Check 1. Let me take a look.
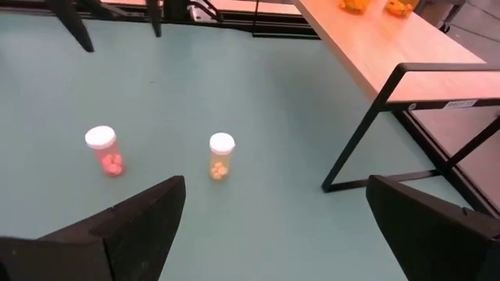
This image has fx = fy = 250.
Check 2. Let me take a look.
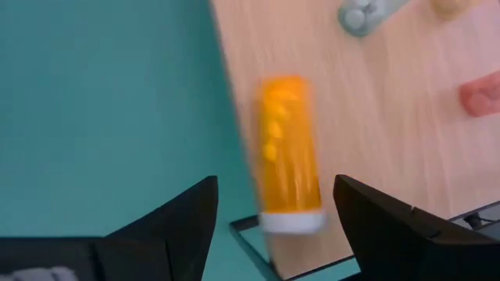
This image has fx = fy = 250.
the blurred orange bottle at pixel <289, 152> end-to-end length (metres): 0.07
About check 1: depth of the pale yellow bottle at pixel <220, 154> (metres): 0.27
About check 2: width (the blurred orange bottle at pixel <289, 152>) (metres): 0.03
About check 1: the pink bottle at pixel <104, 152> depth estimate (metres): 0.25
